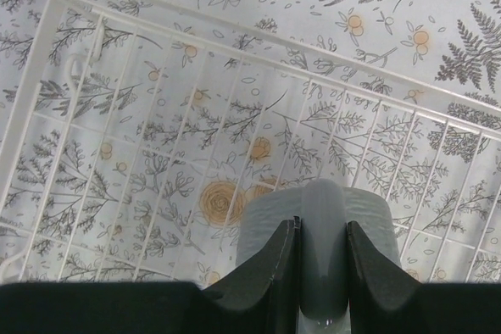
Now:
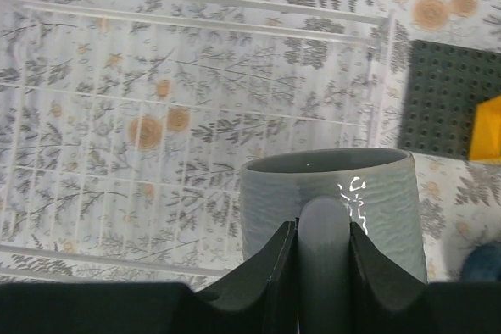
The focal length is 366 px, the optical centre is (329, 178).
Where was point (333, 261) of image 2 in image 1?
moved
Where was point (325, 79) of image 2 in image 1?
[473, 177]
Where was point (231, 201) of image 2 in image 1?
hidden
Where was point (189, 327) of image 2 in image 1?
on the gripper
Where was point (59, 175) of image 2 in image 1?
[95, 239]
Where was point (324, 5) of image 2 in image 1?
[492, 79]
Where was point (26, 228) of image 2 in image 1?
hidden
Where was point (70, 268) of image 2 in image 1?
out of view
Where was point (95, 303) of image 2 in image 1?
on the gripper
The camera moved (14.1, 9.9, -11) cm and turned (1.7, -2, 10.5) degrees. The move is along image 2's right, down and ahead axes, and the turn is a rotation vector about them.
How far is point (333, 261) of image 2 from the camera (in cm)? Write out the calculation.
Same point in image 1: it moved, so can't triangulate
Depth: about 11.5 cm
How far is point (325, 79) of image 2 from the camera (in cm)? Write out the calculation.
Same point in image 1: (473, 177)
Lens distortion: small
Without the rotation = (473, 177) rotated by (-1.7, 2, -10.5) degrees = (486, 160)
Shift in x = 486 - 325 = 161 px
Pixels from centre = 486 - 329 = 157 px
Depth = (focal length * move right - pixels from centre * move ahead) / shift = (366 * 14.1 - 157 * (-11)) / 161 = (5160.6 - (-1727)) / 161 = 6887.6 / 161 = 42.8 cm
